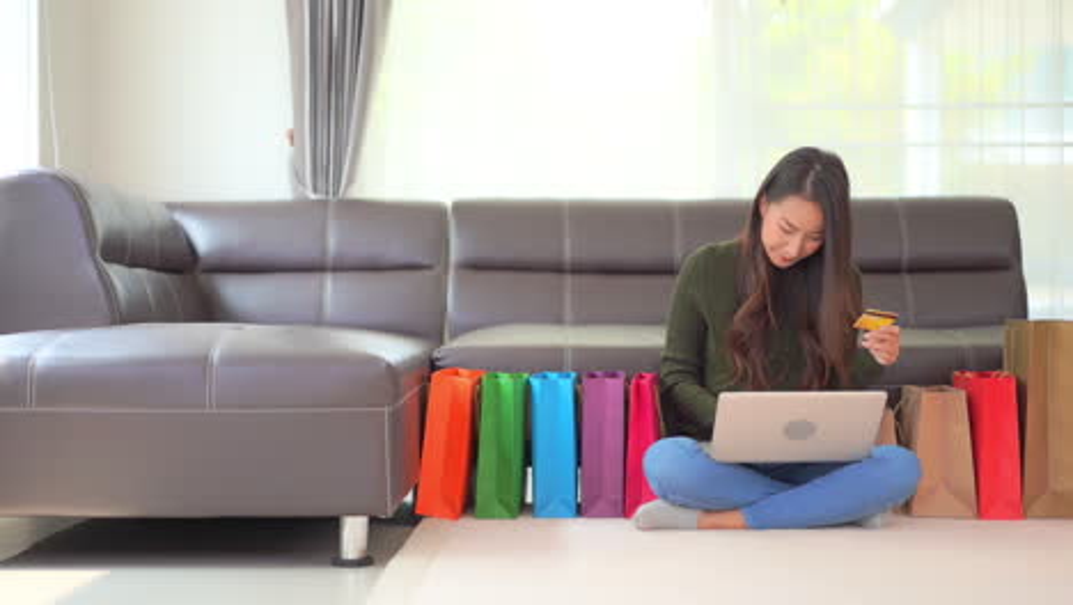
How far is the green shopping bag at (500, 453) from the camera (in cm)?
284.0
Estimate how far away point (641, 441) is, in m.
2.85
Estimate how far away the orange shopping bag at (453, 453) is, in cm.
281.1
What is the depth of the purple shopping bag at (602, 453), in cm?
285.4
